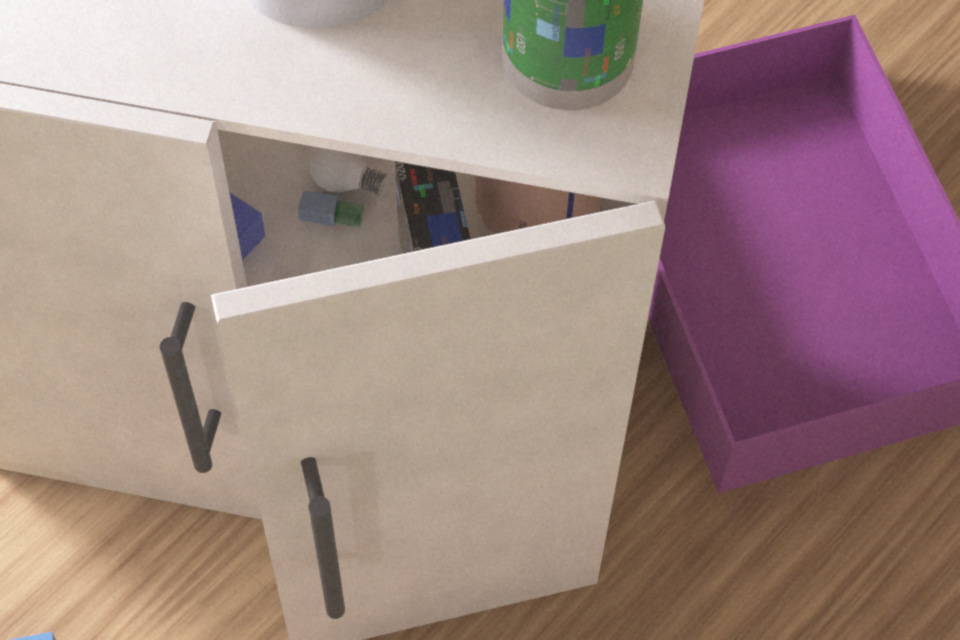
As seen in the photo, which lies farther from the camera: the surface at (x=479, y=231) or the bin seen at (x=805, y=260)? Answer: bin seen at (x=805, y=260)
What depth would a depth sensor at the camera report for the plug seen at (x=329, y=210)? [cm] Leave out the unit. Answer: 107.1
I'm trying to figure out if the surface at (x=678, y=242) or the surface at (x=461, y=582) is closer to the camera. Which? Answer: surface at (x=461, y=582)
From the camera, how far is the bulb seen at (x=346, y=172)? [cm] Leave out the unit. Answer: 106.9
